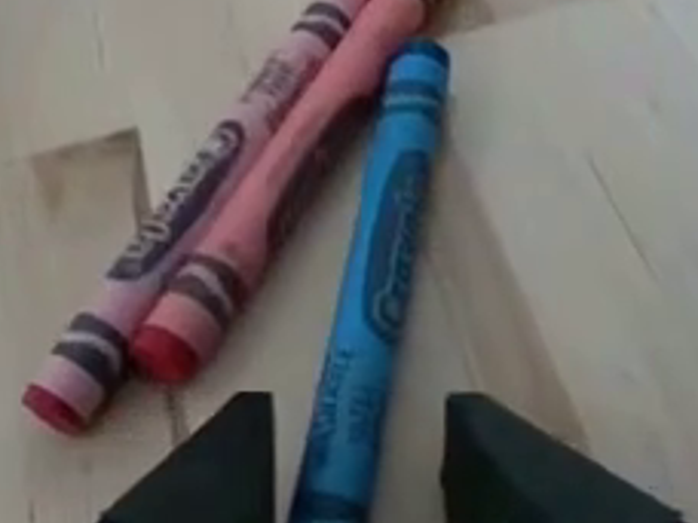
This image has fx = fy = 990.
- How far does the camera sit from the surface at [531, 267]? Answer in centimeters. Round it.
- 13 cm
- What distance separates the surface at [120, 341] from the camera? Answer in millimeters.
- 120 mm
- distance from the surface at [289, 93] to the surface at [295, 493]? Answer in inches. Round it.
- 2 in
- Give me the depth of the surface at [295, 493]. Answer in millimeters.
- 108 mm
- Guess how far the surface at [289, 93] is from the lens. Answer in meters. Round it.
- 0.14 m
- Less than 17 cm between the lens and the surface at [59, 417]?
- yep
